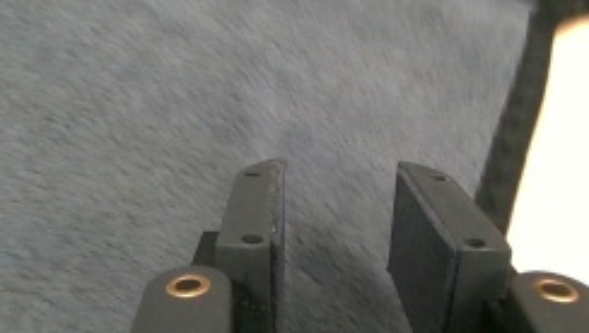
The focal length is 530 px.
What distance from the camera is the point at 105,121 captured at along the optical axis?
13.6 cm

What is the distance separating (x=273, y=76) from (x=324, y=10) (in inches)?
1.32

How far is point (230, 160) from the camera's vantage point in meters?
0.123

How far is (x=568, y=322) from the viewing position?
0.062m

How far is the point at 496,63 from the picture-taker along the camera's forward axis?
0.153 meters

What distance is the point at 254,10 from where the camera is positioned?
0.528 ft

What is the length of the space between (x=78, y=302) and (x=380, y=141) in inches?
3.11

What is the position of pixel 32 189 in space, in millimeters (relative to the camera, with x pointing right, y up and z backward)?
(-63, -6, -125)

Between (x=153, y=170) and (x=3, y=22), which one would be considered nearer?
(x=153, y=170)

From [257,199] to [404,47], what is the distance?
3.53 inches

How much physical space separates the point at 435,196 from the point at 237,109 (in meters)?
0.067

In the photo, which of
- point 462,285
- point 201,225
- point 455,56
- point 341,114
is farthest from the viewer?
point 455,56

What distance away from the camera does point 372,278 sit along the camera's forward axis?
10.4cm

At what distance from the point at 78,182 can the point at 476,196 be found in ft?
0.312

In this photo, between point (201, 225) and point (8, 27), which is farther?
point (8, 27)

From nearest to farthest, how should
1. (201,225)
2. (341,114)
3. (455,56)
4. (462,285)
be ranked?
(462,285)
(201,225)
(341,114)
(455,56)

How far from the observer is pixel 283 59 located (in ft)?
0.495

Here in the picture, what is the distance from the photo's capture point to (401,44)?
0.157 m

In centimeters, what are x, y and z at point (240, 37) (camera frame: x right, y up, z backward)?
(-1.6, 3.7, -15.4)

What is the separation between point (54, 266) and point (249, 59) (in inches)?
2.96

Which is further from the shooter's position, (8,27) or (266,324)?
(8,27)

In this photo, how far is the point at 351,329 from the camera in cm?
9.5

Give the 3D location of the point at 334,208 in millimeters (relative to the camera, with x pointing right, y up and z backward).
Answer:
(9, -9, -116)
